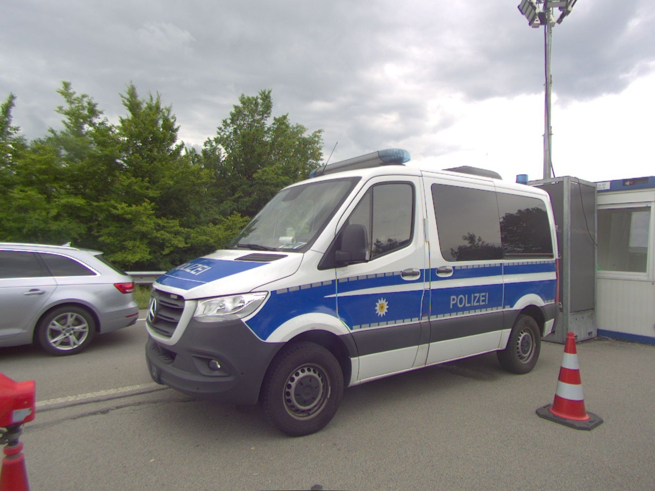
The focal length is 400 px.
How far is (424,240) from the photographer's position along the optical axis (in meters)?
4.04

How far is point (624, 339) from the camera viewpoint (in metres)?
7.17

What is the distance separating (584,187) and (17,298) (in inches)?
362

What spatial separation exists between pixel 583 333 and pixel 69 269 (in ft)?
27.3

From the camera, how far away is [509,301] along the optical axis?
16.0ft

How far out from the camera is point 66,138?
44.7 feet

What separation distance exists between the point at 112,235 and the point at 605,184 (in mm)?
13889

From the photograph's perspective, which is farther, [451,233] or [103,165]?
[103,165]

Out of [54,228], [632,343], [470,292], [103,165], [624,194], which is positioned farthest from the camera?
[103,165]

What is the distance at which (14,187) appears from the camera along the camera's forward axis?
12484mm

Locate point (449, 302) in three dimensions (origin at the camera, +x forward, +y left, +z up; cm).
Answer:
(424, -126, -57)

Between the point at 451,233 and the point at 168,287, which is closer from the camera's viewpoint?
the point at 168,287

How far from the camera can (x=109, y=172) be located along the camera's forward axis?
15288mm

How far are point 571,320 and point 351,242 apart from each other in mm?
4431

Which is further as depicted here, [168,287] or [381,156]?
[381,156]

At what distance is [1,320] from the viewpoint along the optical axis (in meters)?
4.67

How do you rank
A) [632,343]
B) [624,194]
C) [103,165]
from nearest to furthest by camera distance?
[632,343]
[624,194]
[103,165]

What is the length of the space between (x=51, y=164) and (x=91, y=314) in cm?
1011

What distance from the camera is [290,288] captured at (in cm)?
314

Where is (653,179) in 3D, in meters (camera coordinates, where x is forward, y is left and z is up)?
(7.04, -5.46, 1.07)

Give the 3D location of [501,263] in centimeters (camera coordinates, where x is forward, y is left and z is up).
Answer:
(485, -204, -20)

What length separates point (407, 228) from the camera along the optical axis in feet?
13.2

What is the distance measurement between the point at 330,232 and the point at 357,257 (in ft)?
2.00
